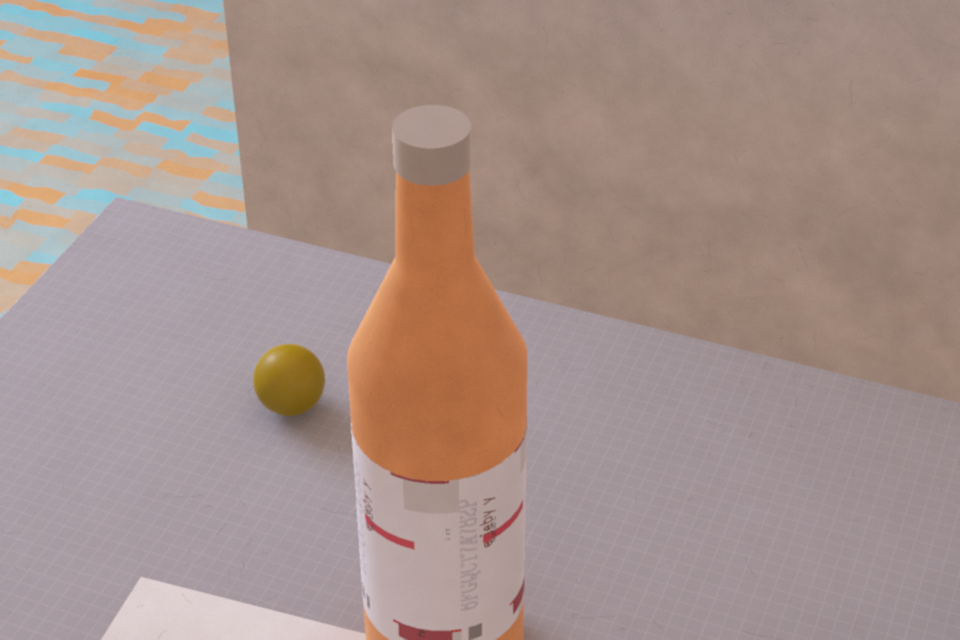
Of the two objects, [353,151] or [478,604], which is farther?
[353,151]

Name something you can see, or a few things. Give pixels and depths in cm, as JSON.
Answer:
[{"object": "ball", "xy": [289, 379], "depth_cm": 98.8}]

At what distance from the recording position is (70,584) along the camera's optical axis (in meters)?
0.918

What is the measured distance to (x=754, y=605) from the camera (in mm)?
905

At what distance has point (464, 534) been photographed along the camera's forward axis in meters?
0.783

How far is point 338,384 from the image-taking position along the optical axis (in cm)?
103.5

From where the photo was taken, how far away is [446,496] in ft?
2.513

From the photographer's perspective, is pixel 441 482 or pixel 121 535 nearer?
pixel 441 482

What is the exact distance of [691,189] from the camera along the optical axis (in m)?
1.224

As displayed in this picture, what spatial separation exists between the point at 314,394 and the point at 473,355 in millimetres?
279

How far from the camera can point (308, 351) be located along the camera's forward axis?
100.3 centimetres

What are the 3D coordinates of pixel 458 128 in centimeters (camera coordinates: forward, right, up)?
(69.2, -0.8, 7.3)

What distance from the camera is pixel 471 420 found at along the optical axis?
742 mm

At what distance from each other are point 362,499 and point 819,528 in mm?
274

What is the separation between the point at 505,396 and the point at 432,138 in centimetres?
12.0

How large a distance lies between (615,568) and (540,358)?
167 mm

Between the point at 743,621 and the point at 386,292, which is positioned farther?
the point at 743,621

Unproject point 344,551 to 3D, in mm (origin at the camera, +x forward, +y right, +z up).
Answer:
(935, -69, -119)
